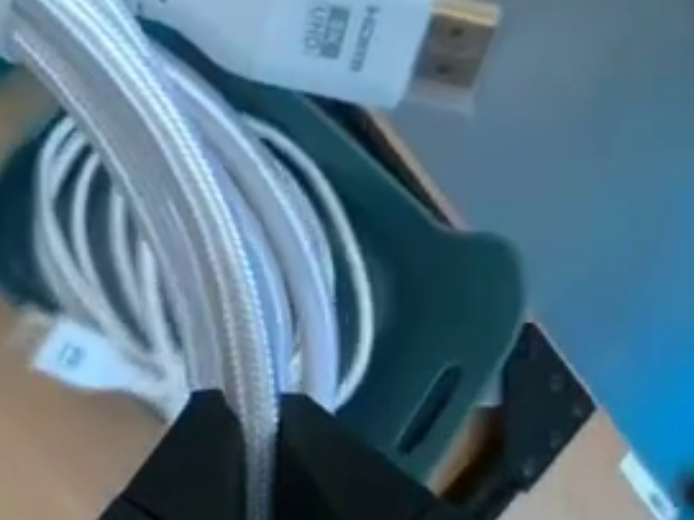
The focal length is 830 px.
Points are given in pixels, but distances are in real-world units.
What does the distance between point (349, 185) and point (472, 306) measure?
0.071 metres

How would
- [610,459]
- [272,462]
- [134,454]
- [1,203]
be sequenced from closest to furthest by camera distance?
[272,462] → [1,203] → [134,454] → [610,459]

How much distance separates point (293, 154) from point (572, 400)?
0.668 ft

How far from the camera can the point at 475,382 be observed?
35.2cm

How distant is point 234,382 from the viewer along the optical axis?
0.100 metres

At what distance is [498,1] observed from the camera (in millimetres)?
1520

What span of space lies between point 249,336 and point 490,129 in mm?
1445

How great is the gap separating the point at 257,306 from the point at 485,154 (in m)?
1.427

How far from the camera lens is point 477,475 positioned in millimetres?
416

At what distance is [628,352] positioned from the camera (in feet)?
5.404

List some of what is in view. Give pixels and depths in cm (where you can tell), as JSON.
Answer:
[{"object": "white plug", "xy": [323, 8]}, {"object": "dark bin", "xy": [413, 318], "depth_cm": 37.4}]

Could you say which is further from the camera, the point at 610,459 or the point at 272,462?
the point at 610,459

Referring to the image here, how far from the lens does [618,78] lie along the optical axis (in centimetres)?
165.1

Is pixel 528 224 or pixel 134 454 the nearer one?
pixel 134 454

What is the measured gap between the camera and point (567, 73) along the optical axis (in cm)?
159.1

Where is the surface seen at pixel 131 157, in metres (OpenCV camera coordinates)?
(-0.027, -0.013, 0.101)

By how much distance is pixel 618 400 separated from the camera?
163.4cm

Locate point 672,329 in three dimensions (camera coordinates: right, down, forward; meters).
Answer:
(0.592, 0.132, 1.701)
